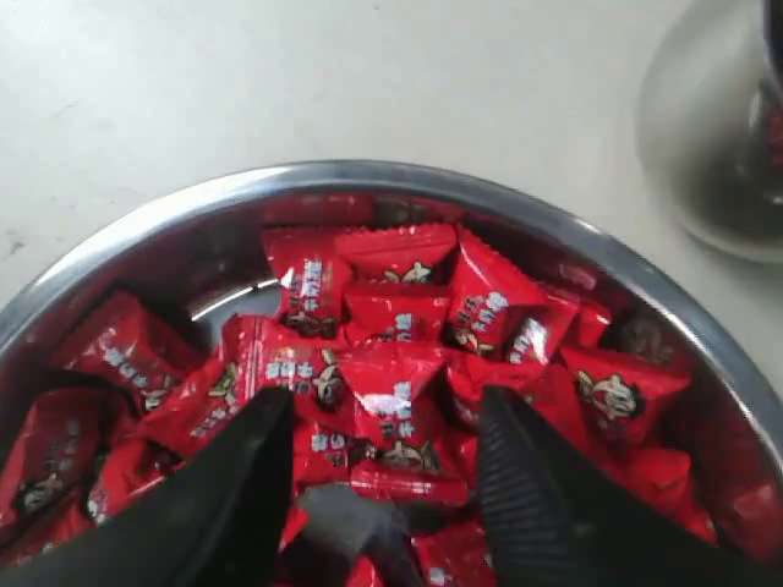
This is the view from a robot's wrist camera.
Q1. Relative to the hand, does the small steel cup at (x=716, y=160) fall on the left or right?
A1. right

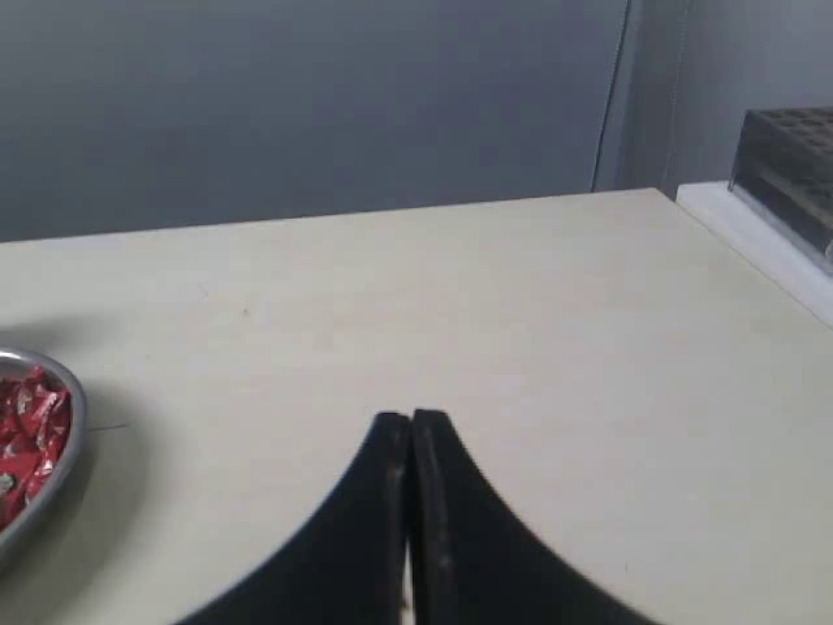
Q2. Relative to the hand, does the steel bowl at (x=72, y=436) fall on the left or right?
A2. left

